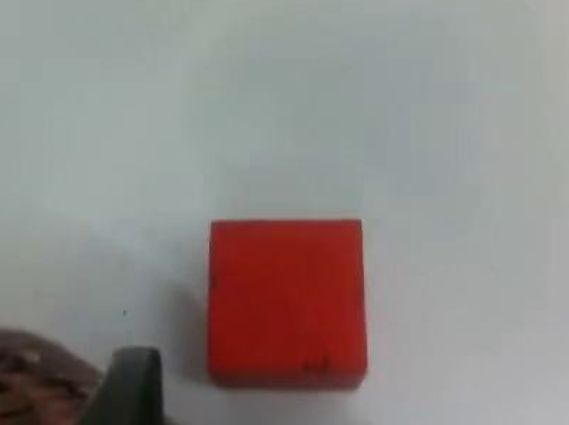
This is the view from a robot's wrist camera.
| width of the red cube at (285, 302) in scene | 48 mm |
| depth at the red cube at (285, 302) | 269 mm |
